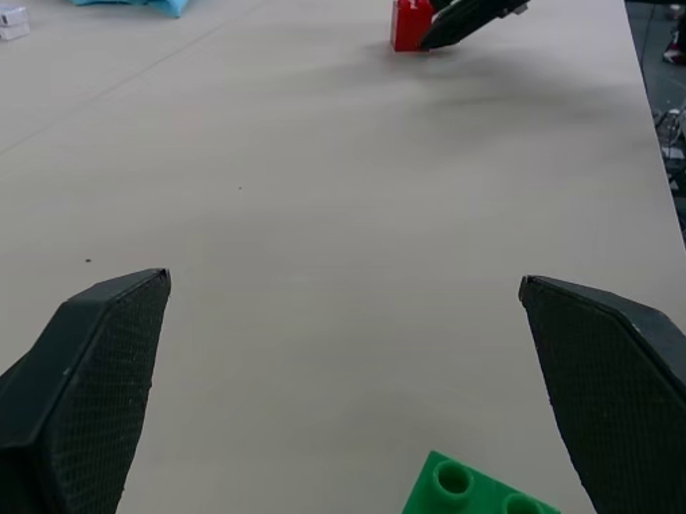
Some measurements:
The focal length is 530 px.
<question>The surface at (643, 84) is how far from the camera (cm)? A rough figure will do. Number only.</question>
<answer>43</answer>
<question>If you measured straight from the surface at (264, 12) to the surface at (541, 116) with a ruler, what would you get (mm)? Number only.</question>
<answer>374</answer>
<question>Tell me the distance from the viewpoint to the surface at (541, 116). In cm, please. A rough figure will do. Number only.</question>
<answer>38</answer>
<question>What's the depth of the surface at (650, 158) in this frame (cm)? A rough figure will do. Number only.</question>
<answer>34</answer>
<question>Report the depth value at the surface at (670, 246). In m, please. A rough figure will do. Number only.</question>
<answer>0.27</answer>
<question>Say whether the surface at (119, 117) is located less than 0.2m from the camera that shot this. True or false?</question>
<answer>False</answer>
